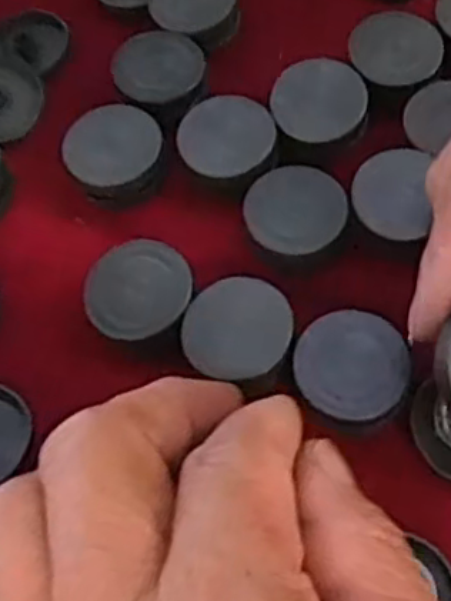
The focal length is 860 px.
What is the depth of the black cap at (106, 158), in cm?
29.2
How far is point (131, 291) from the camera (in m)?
0.259
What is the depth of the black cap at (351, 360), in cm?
24.9
